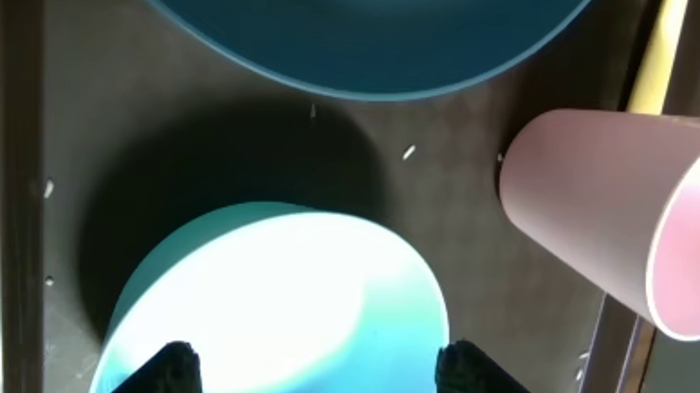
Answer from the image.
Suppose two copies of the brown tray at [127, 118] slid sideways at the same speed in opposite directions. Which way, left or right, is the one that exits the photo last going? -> right
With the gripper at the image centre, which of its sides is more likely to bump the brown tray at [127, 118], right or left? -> left
